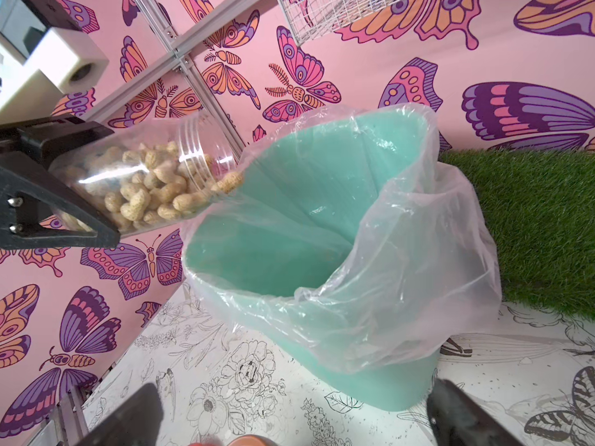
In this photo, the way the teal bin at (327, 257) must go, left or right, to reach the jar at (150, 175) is left.
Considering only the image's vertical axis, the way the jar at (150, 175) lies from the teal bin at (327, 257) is up.
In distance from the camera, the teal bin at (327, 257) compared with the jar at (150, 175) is farther.
